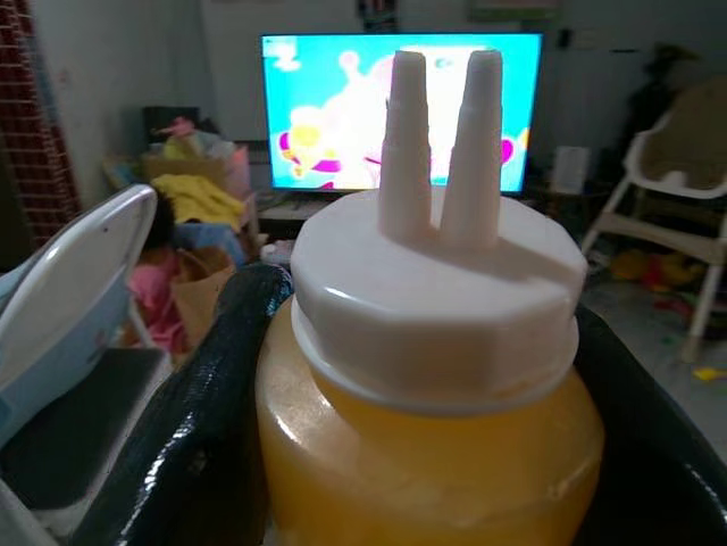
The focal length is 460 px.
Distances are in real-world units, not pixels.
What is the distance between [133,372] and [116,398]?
7.2 cm

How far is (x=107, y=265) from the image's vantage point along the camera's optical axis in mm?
738

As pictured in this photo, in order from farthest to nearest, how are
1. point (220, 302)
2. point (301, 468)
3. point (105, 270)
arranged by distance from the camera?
point (105, 270) → point (220, 302) → point (301, 468)

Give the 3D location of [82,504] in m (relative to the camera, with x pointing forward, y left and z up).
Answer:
(0.611, 0.374, -0.313)

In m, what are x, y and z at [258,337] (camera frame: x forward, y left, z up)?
(0.066, 0.015, -0.010)

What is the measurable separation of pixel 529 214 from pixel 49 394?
2.844 ft

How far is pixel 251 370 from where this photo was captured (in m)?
0.062

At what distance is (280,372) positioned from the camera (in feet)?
0.199

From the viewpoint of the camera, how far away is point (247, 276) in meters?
0.082

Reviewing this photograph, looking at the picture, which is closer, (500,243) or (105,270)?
(500,243)

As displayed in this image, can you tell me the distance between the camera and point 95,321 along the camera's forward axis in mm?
782

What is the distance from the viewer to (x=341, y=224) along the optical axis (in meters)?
0.065

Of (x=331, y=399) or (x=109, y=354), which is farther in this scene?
(x=109, y=354)

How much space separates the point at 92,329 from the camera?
0.785m

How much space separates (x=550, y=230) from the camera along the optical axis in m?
0.069

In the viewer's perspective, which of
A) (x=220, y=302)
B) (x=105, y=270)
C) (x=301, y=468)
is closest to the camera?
(x=301, y=468)

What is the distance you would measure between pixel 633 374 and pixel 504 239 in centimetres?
2.7

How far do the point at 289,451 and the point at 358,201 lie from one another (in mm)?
37

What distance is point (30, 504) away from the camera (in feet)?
1.947

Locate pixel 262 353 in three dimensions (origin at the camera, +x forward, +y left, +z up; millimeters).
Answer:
(64, 14, -12)

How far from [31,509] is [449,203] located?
2.466 ft

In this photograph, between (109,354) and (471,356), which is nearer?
(471,356)

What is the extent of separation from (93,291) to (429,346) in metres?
0.806
